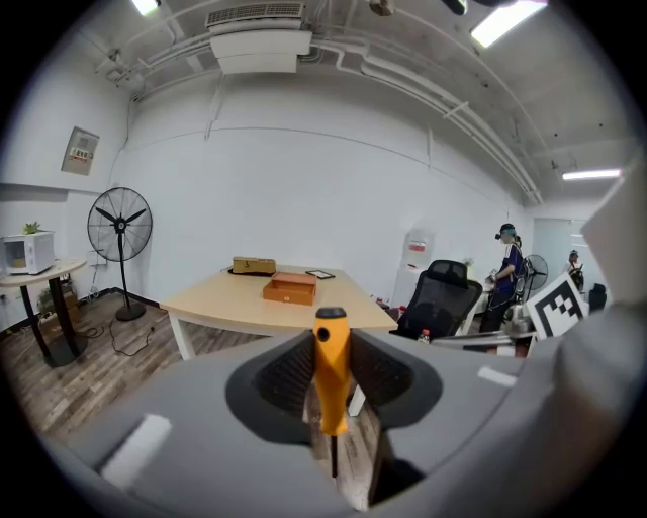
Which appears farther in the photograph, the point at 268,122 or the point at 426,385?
the point at 268,122

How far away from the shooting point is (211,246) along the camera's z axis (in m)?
1.332

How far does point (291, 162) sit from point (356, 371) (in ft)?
5.429

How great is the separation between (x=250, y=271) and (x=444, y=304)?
1430 millimetres

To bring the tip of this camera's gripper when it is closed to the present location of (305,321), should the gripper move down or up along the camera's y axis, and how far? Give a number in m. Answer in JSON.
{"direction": "down", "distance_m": 0.187}

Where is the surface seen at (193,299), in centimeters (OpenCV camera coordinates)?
(-58.2, 18.4, 53.3)

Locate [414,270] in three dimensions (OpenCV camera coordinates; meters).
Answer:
(0.925, 0.130, 1.451)

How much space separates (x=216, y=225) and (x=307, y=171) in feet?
3.452

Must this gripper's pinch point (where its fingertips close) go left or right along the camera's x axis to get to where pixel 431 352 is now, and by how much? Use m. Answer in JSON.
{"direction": "right", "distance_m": 0.045}

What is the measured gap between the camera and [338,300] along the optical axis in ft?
2.557

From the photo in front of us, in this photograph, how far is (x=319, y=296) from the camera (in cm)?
80.1

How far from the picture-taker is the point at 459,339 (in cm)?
14.4

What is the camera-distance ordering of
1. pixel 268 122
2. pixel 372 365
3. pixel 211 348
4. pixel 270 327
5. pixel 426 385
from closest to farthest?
pixel 426 385
pixel 372 365
pixel 270 327
pixel 211 348
pixel 268 122

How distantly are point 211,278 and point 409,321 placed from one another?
1.436 metres

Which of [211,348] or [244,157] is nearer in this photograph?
[211,348]

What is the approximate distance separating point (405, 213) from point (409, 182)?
0.390 meters

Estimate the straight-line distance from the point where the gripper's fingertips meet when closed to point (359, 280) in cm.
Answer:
154.8

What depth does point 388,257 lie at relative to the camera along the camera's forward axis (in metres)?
1.619

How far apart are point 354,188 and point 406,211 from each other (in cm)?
66.9

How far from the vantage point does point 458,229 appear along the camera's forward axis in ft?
5.677

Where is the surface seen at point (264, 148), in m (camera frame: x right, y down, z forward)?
(-0.621, -1.109, 1.277)

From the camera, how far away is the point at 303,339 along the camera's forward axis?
96 millimetres

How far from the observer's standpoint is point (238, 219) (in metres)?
1.340

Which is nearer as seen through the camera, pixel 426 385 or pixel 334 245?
pixel 426 385

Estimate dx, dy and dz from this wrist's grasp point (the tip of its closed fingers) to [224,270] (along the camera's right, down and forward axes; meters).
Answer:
(-0.763, 0.040, 0.903)

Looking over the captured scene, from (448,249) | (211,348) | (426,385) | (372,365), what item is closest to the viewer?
(426,385)

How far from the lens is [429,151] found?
1530 mm
